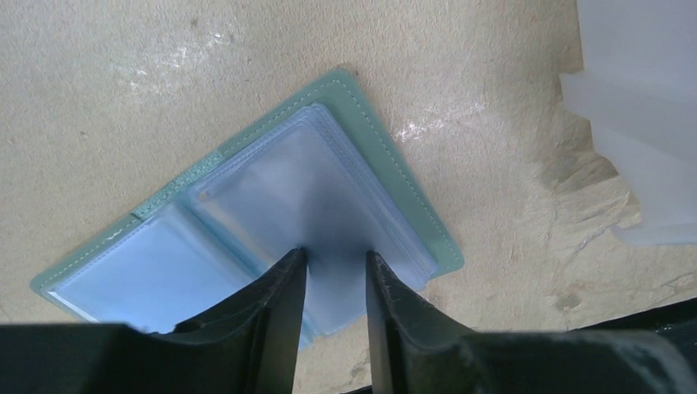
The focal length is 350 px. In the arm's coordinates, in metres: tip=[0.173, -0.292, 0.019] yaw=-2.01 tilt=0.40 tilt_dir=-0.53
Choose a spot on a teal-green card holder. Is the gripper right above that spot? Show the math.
Teal-green card holder: at (373, 156)
Where the gripper would land: (334, 247)
Error right in the picture ≈ 0.016 m
Error up in the picture ≈ 0.042 m
Picture right, in the arm's axes = (cos(yaw), sin(yaw)) = (cos(-2.01), sin(-2.01)) = (-0.425, -0.905)
Picture up, in the arm's axes = (-sin(yaw), cos(yaw)) = (0.905, -0.425)
Move = error right × picture right + error up × picture up = 0.016 × (-0.425, -0.905) + 0.042 × (0.905, -0.425) = (0.031, -0.032) m
New position = tip + move = (0.173, -0.292) + (0.031, -0.032) = (0.204, -0.324) m
Length of the move = √(0.031² + (-0.032)²) = 0.045 m
Lined up (within 0.02 m)? 0.045 ≥ 0.02, so no
